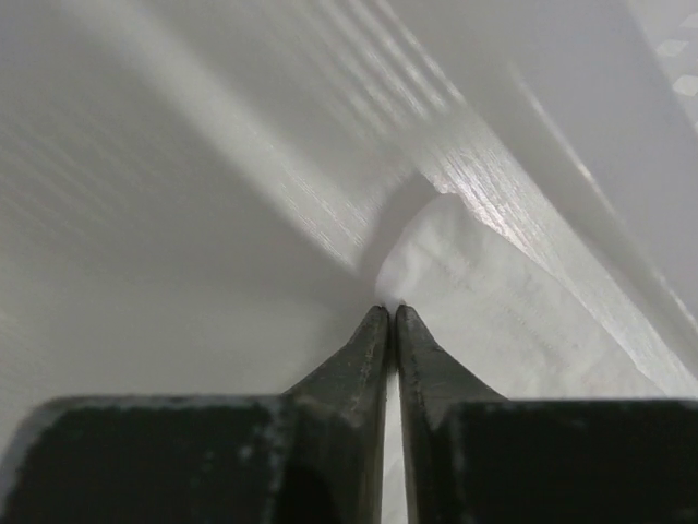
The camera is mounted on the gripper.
### Is the spot at pixel (356,404) in excess of 100 mm from the lens? True or false?
false

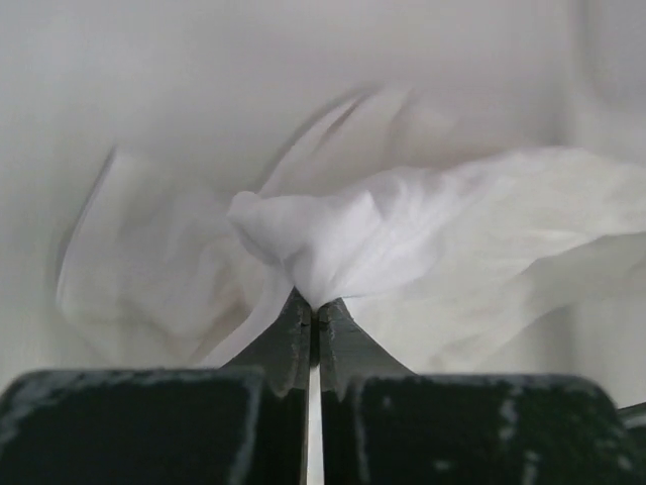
### Is the spot at pixel (76,62) in excess of 100 mm from the lens? True or false?
true

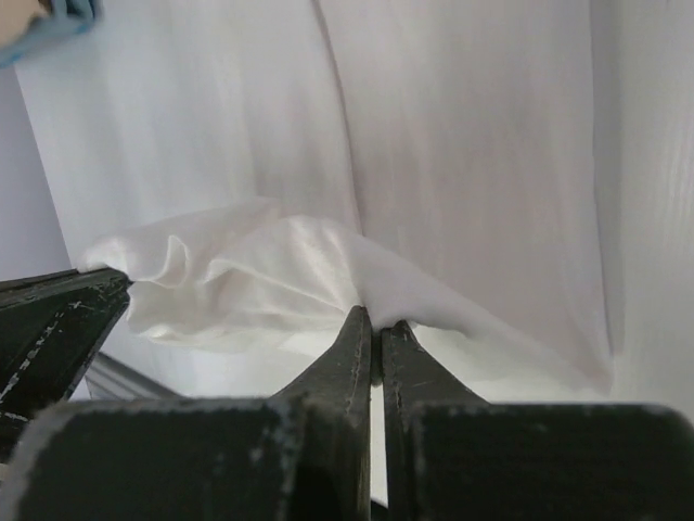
### Is the spot at pixel (459,283) in excess of 200 mm from the lens? True or false?
true

